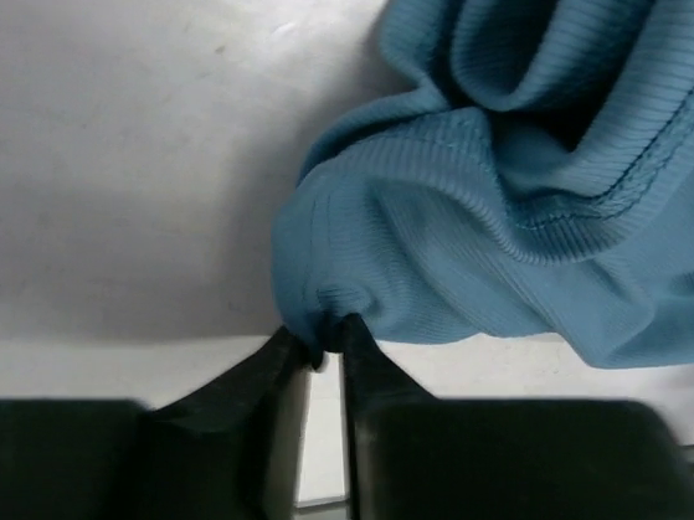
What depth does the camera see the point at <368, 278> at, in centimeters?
About 13.2 centimeters.

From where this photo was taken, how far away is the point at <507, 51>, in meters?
About 0.096 meters.

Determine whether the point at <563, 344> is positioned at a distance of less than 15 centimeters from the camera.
Nope.

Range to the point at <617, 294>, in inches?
About 6.2 inches.

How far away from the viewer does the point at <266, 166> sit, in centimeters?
About 11.0 centimeters.

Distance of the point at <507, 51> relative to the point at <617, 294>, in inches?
About 3.9 inches.

